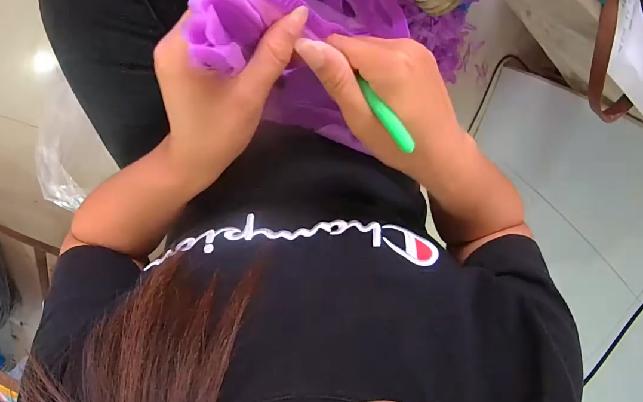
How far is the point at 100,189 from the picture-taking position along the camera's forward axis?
0.971ft

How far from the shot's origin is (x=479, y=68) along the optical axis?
1011mm

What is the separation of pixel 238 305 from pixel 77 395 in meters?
0.120

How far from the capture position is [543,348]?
0.188 meters

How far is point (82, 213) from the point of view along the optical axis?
0.305 m

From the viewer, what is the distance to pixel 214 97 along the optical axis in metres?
0.188

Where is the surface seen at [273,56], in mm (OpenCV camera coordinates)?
(-25, -78, 187)

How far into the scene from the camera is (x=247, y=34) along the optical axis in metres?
0.175

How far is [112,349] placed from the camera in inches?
7.22

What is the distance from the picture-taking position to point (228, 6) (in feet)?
0.494

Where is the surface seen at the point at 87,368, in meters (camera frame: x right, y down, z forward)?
(-0.135, 0.108, 0.174)

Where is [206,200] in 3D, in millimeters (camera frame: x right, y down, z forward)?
(-125, 0, 389)

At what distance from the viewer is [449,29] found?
76.8 centimetres
